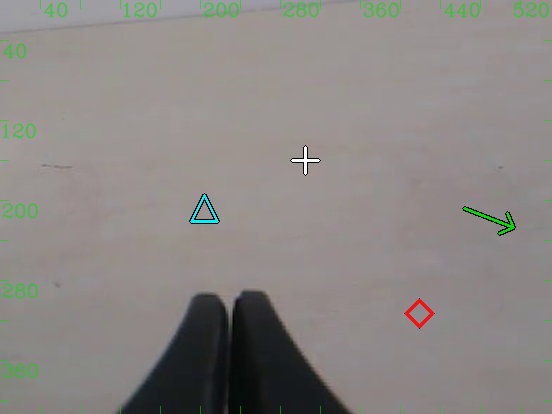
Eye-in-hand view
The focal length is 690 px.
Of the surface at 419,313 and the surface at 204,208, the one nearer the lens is the surface at 419,313.
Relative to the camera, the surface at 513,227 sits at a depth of 40.6 cm.
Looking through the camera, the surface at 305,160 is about 46.8 cm away.
